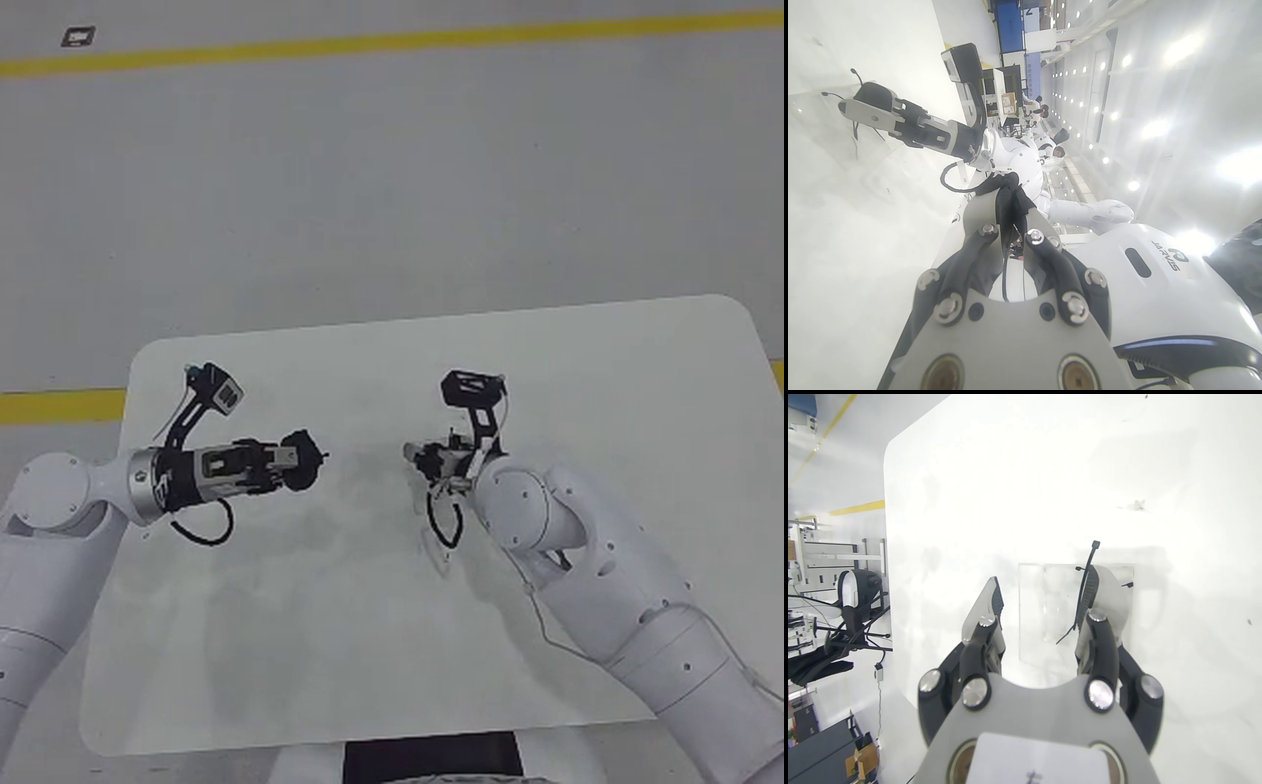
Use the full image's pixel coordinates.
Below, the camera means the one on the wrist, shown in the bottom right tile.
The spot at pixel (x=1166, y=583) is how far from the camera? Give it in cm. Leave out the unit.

12.8

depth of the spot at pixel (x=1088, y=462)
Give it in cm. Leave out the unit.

15.3

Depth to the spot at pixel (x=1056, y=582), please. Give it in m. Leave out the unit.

0.175

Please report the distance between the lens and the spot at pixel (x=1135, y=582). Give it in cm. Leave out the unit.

13.8

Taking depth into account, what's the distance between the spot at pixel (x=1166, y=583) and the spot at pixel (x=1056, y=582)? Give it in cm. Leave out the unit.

9.3

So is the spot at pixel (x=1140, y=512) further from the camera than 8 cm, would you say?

Yes

